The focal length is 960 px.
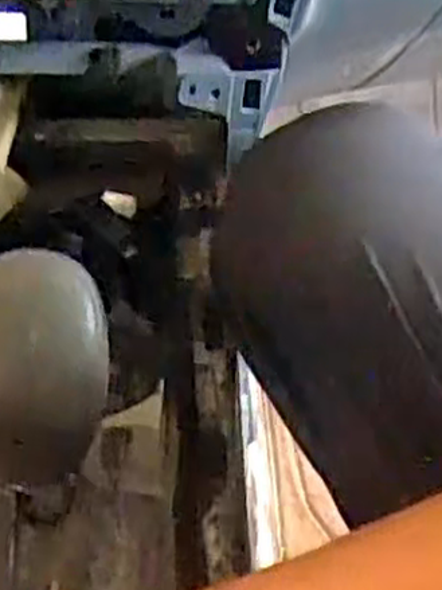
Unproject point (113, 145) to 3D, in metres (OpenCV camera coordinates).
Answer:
(-0.061, -0.085, 0.543)

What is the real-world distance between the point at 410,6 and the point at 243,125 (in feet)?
0.358

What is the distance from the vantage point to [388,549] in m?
0.307

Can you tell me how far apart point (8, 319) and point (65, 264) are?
2.3cm

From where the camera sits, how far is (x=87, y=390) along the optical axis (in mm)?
292

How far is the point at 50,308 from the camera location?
0.286 m

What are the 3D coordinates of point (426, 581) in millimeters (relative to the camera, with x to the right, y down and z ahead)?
(62, 86, 299)

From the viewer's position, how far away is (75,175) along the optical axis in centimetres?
54.1

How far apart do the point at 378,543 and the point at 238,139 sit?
245 mm

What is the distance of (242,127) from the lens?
48.6cm

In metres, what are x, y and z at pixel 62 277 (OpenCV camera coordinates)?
(-0.047, -0.005, 0.286)

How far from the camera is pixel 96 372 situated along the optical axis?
29.3cm

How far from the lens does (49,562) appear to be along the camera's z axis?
39.0cm

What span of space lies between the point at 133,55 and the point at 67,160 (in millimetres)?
84

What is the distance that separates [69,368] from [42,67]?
247 mm

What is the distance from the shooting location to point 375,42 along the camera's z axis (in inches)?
20.41

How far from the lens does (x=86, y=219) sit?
547 millimetres

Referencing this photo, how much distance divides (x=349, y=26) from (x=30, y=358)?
296mm
